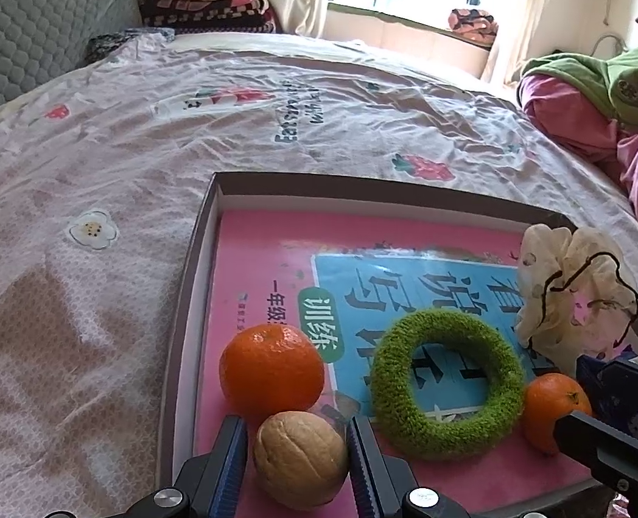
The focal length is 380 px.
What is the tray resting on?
A bed

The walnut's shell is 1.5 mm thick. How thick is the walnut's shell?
The walnut's shell is 1.5 mm thick.

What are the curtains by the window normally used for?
They are used to block light and give privacy.

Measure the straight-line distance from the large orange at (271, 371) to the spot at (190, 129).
Just about 31.4 cm.

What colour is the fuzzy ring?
Green

